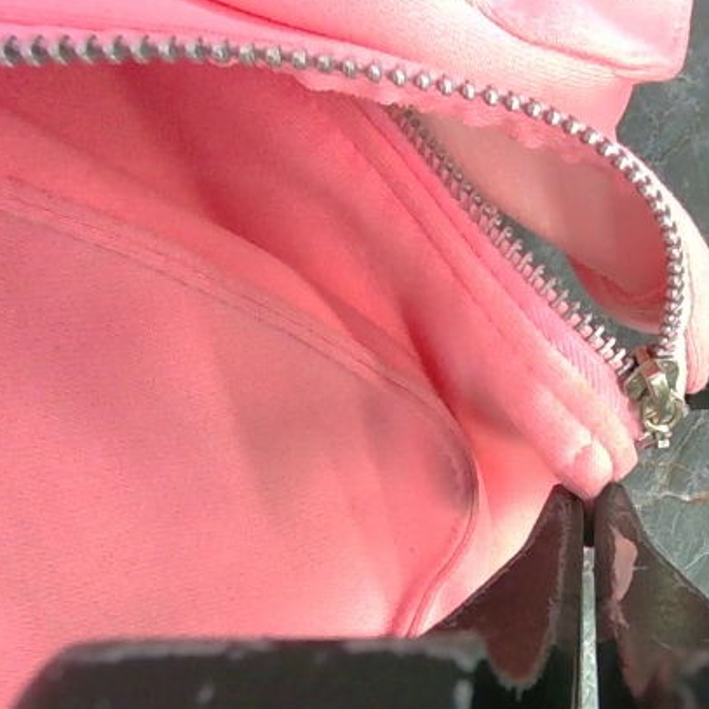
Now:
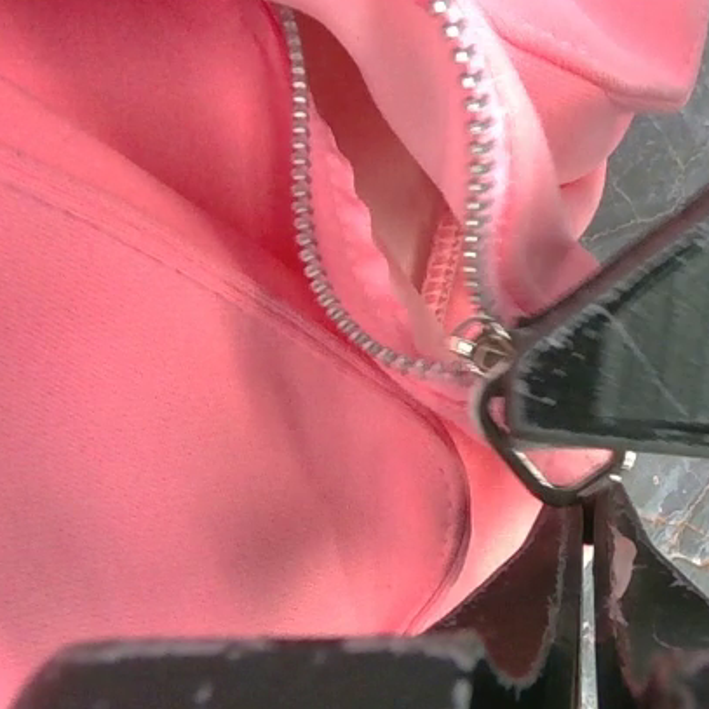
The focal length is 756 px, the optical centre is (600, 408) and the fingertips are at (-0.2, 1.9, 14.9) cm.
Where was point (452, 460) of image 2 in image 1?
[458, 451]
